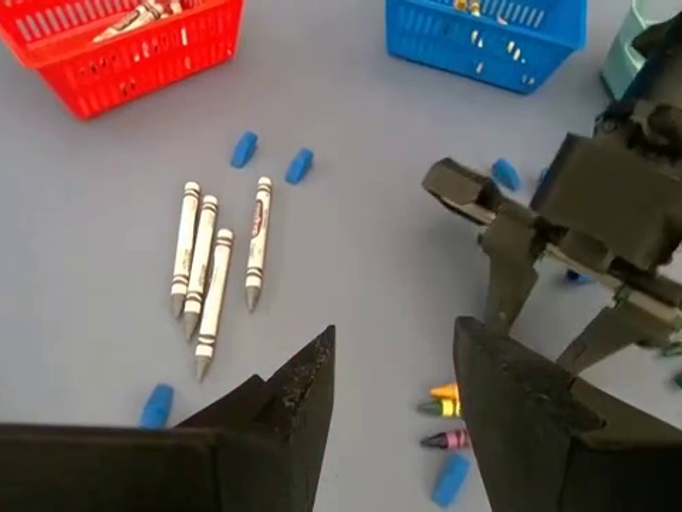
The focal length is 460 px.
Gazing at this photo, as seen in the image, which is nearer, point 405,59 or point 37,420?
point 37,420

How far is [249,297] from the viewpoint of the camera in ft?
0.844

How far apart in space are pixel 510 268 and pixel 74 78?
27.8 centimetres

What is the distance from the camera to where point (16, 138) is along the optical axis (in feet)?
0.978

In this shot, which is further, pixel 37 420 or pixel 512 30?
pixel 512 30

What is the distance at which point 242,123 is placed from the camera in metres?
0.327

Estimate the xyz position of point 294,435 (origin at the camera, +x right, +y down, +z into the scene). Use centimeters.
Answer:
(-0.6, 2.4, 6.2)

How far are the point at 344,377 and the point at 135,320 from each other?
11.7 cm

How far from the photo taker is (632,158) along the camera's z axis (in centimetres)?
16.0

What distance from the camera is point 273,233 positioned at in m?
0.285

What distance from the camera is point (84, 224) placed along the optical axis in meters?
0.273

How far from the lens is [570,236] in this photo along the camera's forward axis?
0.218 metres

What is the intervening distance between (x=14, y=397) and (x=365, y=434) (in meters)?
0.173

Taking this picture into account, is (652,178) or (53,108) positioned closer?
(652,178)

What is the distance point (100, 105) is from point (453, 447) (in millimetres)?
305

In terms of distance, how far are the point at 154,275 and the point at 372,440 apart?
15.1cm

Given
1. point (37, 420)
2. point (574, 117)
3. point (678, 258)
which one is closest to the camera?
point (37, 420)

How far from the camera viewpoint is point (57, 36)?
1.123 ft

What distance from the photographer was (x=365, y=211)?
0.985ft

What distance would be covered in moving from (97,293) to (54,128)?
131 millimetres

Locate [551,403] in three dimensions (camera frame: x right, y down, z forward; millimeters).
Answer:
(30, 21, 65)

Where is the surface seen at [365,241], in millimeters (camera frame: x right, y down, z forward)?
(16, -9, 289)

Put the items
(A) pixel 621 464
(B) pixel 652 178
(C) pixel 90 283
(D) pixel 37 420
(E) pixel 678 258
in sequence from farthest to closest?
(E) pixel 678 258
(C) pixel 90 283
(D) pixel 37 420
(B) pixel 652 178
(A) pixel 621 464
